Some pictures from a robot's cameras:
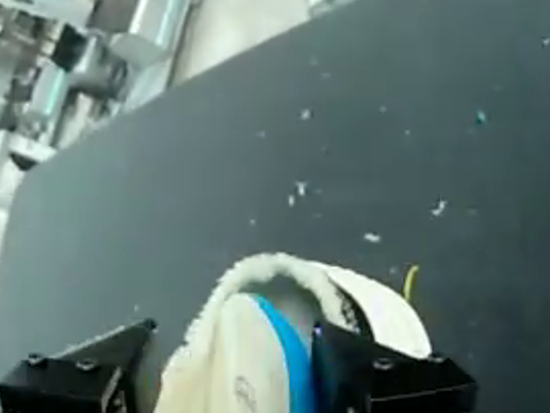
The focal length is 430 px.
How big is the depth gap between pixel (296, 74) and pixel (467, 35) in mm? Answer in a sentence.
Compared with pixel (467, 35), pixel (296, 74) is farther from the lens by 63 mm.
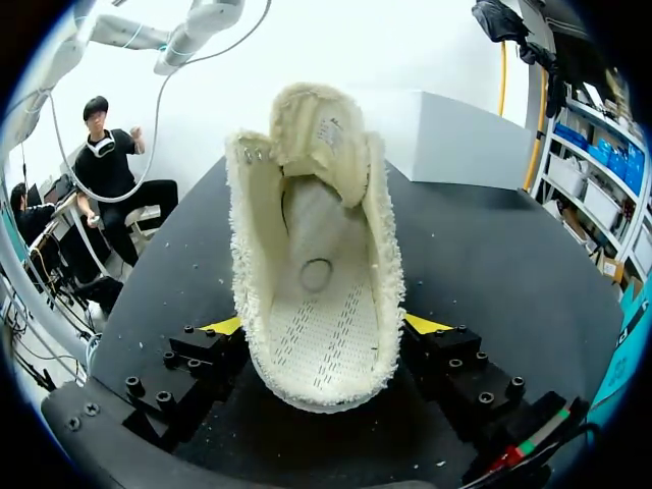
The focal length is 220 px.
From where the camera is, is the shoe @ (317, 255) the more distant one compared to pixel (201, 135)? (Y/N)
N
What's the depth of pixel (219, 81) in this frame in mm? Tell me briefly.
The camera's distance to pixel (219, 81) comes out to 1008 mm.
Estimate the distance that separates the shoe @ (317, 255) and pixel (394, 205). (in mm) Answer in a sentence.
Measured in 3D, the distance from the shoe @ (317, 255) to pixel (394, 205) is 133 mm.
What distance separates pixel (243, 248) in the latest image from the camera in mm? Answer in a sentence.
Measured from the camera, pixel (243, 248) in the latest image is 91 mm away.
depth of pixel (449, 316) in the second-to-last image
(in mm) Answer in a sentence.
The distance from the camera to pixel (449, 316) in the second-to-last image is 136 mm.
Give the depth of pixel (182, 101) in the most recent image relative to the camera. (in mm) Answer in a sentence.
By my estimate, pixel (182, 101) in the most recent image is 1030 mm from the camera.
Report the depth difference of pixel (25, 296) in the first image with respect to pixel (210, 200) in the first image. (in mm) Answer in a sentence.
The depth of pixel (25, 296) in the first image exceeds that of pixel (210, 200) in the first image by 174 mm.
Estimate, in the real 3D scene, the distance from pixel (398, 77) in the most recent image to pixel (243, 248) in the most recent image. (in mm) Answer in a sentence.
From pixel (398, 77) in the most recent image to pixel (243, 248) in the most recent image it is 1467 mm.
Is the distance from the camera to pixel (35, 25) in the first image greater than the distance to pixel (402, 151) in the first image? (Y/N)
Y
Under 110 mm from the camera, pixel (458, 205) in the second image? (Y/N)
N
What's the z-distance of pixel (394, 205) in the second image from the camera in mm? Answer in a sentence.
The estimated depth of pixel (394, 205) in the second image from the camera is 245 mm.
